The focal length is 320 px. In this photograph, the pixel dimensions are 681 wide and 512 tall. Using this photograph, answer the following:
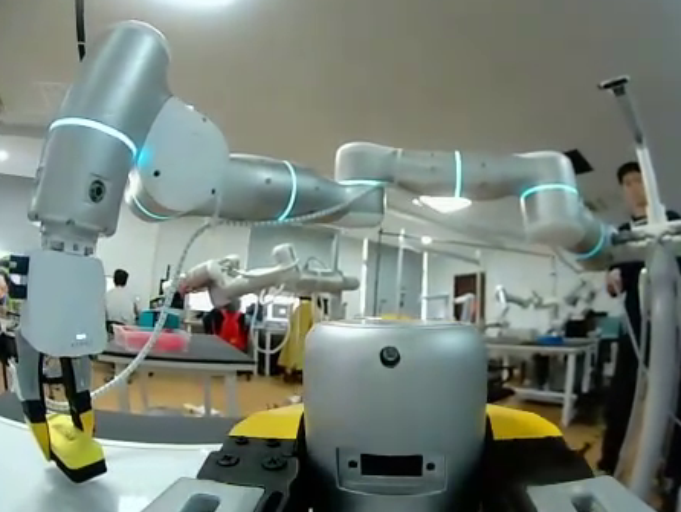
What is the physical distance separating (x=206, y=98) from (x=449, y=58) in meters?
2.017

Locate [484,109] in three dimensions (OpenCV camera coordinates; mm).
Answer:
(1126, -1227, 2262)

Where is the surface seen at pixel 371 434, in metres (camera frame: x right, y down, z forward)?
(0.006, 0.042, 0.069)

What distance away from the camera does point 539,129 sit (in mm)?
2292

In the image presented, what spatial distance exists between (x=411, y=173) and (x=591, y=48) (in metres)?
1.918

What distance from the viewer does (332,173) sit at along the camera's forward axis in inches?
151.81

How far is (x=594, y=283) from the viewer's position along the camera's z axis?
9.264 ft

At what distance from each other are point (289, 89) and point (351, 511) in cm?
272.1

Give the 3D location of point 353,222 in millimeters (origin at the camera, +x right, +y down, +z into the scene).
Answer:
(24, -63, 608)

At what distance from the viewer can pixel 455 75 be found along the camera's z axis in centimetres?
195.9

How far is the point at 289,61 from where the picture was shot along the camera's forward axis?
2032mm

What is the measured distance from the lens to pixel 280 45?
186.0cm

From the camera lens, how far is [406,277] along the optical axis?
4909 millimetres

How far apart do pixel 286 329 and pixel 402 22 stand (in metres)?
3.844

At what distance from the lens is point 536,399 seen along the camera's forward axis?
272.9 centimetres

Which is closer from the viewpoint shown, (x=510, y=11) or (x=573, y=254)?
(x=573, y=254)

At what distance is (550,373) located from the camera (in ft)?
9.363

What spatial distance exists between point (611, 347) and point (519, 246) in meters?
1.955

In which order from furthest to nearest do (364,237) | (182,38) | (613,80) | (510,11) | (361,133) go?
(364,237) → (361,133) → (182,38) → (510,11) → (613,80)

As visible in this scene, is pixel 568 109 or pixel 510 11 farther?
pixel 568 109

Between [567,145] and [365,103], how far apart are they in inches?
76.00

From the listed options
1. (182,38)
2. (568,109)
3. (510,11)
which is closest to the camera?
(510,11)

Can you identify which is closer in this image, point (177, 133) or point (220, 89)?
point (177, 133)
